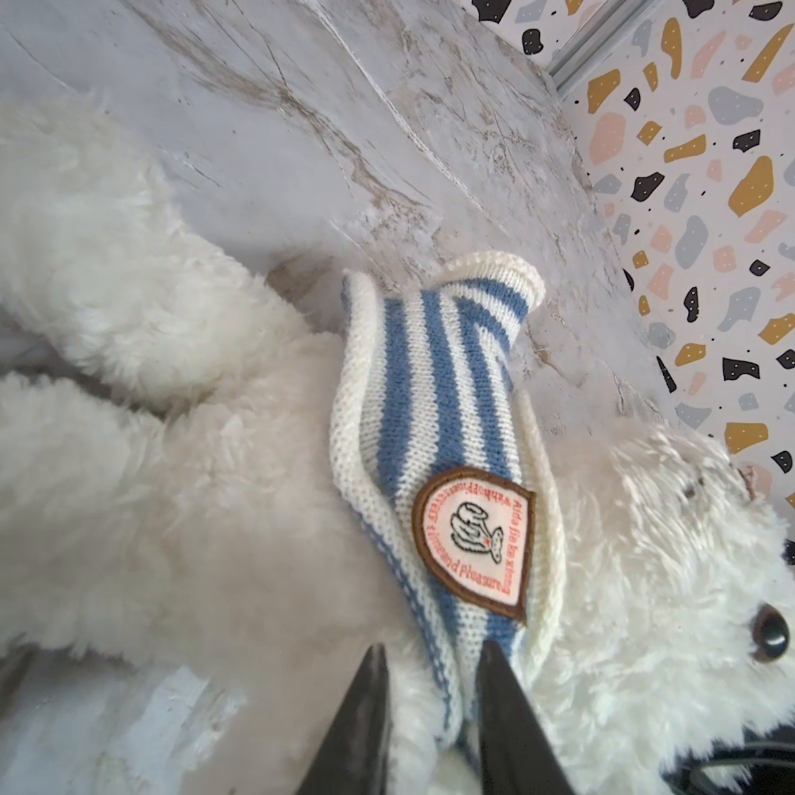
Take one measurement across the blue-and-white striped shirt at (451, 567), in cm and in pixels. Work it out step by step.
Real span ~ 13.2 cm
Opposite edges: (431, 288), (464, 736)
Apparent span = sqrt((464 - 431)**2 + (736 - 288)**2) = 449 px
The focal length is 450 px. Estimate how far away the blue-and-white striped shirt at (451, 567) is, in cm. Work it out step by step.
Distance = focal length * real span / apparent span = 450 * 13.2 / 449 = 13.2 cm
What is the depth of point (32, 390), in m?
0.122
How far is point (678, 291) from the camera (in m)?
0.622
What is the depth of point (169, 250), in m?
0.146
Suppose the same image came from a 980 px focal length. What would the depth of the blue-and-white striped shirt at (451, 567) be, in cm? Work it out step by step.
Distance = focal length * real span / apparent span = 980 * 13.2 / 449 = 28.8 cm
